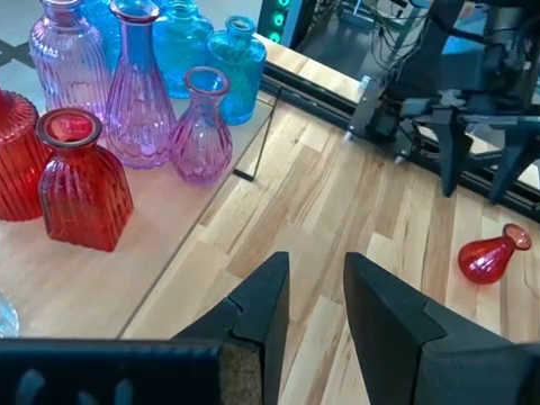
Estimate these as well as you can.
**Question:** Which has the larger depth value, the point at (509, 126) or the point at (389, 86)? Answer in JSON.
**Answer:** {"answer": "point at (389, 86)"}

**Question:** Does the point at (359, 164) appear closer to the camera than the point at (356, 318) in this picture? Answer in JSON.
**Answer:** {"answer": false}

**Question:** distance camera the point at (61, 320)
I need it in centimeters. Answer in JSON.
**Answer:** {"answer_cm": 26.8}

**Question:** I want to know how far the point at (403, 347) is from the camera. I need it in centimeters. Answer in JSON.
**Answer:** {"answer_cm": 6.6}

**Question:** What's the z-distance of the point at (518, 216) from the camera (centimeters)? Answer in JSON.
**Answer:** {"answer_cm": 67.2}

